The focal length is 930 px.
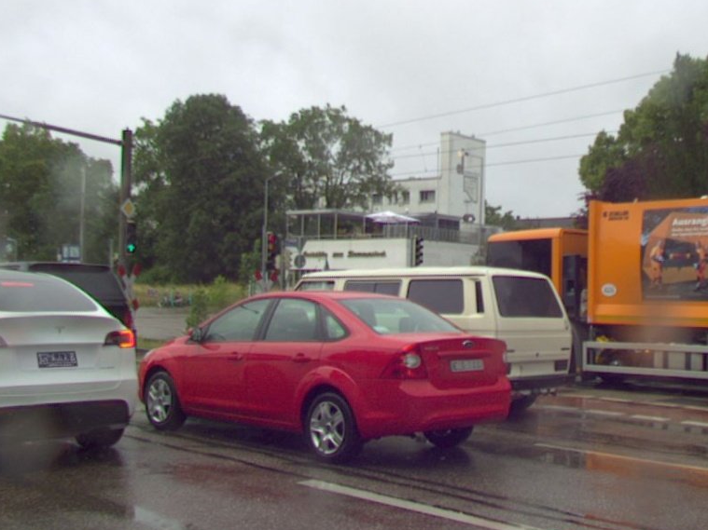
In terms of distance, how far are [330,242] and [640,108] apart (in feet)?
93.0

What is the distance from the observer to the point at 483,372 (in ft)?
26.5

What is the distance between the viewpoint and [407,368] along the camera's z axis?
7.66 m

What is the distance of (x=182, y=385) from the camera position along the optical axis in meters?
9.64

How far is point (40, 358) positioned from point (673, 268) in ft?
35.5

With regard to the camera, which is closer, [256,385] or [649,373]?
[256,385]

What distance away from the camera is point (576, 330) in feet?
39.1

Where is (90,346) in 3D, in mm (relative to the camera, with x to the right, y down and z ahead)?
(-2059, 624, 7457)

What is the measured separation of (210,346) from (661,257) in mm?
8688

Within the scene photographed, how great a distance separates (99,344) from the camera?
7.46 metres

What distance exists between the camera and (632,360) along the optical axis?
50.0 feet

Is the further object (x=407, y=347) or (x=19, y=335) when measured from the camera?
(x=407, y=347)

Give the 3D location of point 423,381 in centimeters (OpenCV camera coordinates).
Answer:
(58, 93, 765)

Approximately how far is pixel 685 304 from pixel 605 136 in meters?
50.4

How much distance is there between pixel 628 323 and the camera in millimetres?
15515

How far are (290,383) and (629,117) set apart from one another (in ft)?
183

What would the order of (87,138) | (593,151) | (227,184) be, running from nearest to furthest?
(87,138) → (593,151) → (227,184)

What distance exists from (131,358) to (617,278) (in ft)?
33.3

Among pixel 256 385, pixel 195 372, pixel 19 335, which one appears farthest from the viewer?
pixel 195 372

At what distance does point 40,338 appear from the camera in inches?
283

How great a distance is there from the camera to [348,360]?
8.01m

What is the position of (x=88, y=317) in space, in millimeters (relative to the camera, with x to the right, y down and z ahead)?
(-2059, 392, 7406)

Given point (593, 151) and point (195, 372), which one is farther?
point (593, 151)
